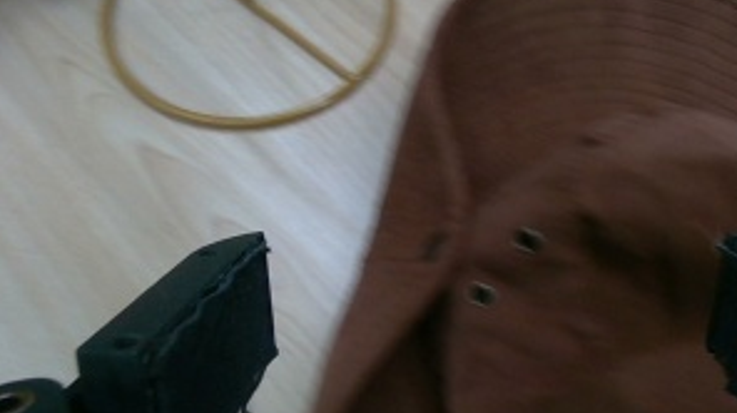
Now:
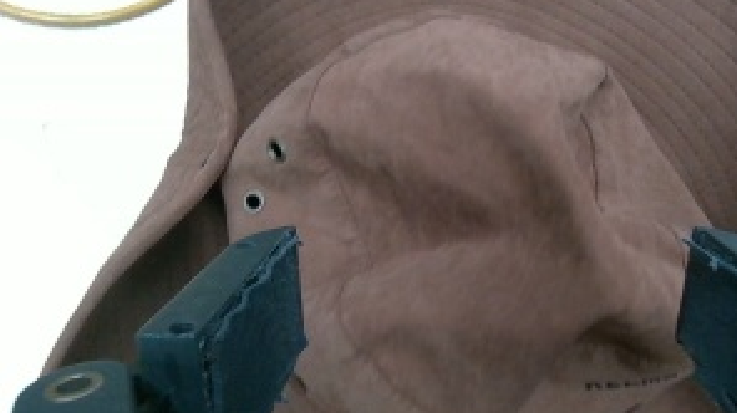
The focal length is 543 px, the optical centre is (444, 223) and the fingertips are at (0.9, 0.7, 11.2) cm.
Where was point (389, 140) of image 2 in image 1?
[674, 227]
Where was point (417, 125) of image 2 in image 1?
[708, 211]
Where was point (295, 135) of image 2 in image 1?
[552, 224]
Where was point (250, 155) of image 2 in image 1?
[492, 247]
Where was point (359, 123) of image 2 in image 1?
[634, 209]
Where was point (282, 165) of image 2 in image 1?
[530, 257]
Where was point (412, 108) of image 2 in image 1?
[699, 193]
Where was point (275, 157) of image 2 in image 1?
[525, 249]
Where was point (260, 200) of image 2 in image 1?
[489, 294]
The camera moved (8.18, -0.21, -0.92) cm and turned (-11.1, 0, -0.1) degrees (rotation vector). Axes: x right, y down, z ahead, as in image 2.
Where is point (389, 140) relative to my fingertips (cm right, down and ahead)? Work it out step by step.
Same point in image 1: (674, 227)
Lens distortion: small
With the camera's turn undone = (674, 227) rotated by (11.1, 0, 0.1) degrees = (678, 121)
Shift in x = 678 - 389 = 289 px
Pixels from centre = 678 - 444 = 234 px
Depth = (focal length * move right - pixels from centre * move ahead) / shift = (543 * 8.18 - 234 * (-0.92)) / 289 = (4441.74 - (-215.28)) / 289 = 4657.02 / 289 = 16.1 cm
Right of the camera = (x - centre x) * depth / focal length = (389 - 444) * 16.1 / 543 = -1.6 cm
Down from the camera = (y - centre y) * depth / focal length = (140 - 223) * 16.1 / 543 = -2.5 cm
From the fingertips = (right, down, depth) - fingertips = (-1.6, -2.5, 16.1) - (0.9, 0.7, 11.2) = (-2.5, -3.2, 4.9) cm
Would the fingertips close on that exact spot? no
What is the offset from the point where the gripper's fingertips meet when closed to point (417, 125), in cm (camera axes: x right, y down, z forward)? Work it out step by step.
Same point in image 1: (708, 211)
Lens distortion: small
With the camera's turn undone = (708, 211) rotated by (11.1, 0, 0.1) degrees = (714, 104)
Shift in x = 714 - 417 = 297 px
Pixels from centre = 714 - 444 = 270 px
Depth = (focal length * move right - pixels from centre * move ahead) / shift = (543 * 8.18 - 270 * (-0.92)) / 297 = (4441.74 - (-248.4)) / 297 = 4690.14 / 297 = 15.8 cm
Right of the camera = (x - centre x) * depth / focal length = (417 - 444) * 15.8 / 543 = -0.8 cm
Down from the camera = (y - centre y) * depth / focal length = (125 - 223) * 15.8 / 543 = -2.9 cm
From the fingertips = (right, down, depth) - fingertips = (-0.8, -2.9, 15.8) - (0.9, 0.7, 11.2) = (-1.7, -3.6, 4.6) cm
Would the fingertips close on that exact spot? no
